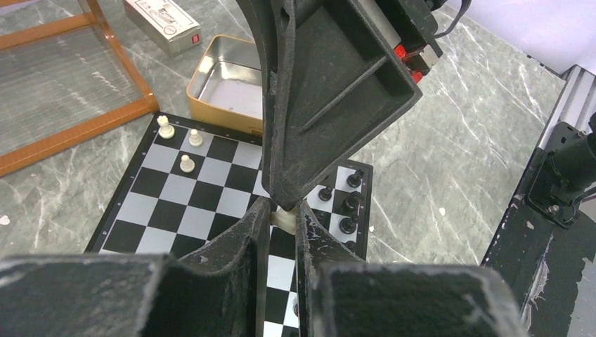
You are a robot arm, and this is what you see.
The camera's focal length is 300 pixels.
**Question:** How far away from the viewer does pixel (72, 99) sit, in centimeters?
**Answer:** ~37.9 centimeters

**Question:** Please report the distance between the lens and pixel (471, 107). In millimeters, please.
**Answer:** ~498 millimeters

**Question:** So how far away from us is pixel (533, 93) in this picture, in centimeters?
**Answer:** ~54.4 centimeters

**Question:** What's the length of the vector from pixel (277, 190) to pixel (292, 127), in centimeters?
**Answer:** ~2.9 centimeters

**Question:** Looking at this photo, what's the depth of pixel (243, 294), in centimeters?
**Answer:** ~7.0 centimeters

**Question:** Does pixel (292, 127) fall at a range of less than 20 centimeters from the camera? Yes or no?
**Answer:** Yes

